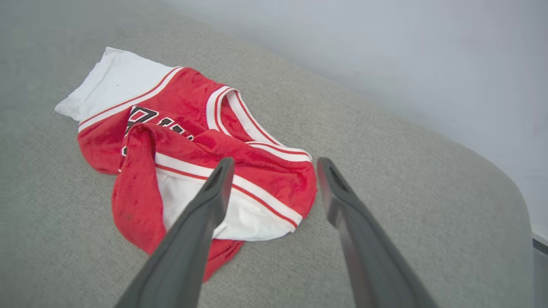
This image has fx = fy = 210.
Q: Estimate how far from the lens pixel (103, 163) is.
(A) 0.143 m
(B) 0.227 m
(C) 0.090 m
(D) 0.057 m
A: B
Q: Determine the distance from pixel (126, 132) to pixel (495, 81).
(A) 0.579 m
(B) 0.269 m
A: A
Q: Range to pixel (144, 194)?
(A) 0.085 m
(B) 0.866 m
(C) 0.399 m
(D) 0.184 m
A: D
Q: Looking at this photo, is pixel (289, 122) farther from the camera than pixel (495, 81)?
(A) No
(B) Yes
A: A
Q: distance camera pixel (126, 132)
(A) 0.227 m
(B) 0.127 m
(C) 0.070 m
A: A
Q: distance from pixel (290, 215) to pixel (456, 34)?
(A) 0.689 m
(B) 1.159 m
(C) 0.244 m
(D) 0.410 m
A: D
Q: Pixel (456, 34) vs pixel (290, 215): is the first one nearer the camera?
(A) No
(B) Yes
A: A
